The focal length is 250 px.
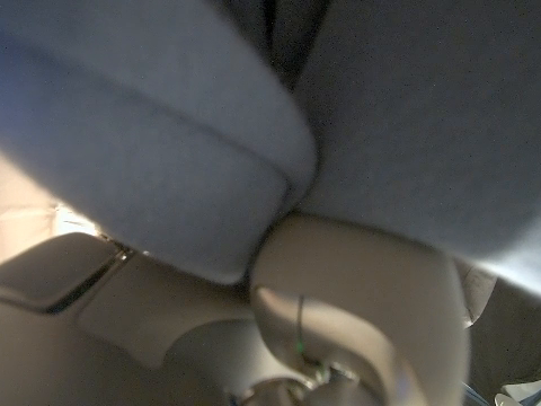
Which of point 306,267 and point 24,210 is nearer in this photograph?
point 306,267

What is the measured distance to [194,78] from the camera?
4.6 centimetres

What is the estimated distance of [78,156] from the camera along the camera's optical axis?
4.4cm

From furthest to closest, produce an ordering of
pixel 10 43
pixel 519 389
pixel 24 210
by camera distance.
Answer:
pixel 519 389
pixel 24 210
pixel 10 43

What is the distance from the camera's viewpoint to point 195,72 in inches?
1.79

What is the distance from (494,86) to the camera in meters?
0.049

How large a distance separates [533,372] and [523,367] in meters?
0.044

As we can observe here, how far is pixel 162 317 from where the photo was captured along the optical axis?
55mm

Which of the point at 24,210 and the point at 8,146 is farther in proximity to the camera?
the point at 24,210

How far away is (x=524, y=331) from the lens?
1.797m

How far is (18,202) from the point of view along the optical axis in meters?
0.343

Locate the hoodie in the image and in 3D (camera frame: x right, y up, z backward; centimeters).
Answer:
(428, 113), at (3.0, 1.6, -5.2)

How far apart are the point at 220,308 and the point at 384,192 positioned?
45 mm

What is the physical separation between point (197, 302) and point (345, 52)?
0.198ft

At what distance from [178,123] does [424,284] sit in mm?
57

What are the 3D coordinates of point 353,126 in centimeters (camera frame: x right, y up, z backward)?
(1.7, 1.5, -5.5)

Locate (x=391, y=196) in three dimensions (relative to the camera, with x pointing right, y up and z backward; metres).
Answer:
(0.025, 0.001, -0.055)

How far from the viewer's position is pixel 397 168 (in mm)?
54
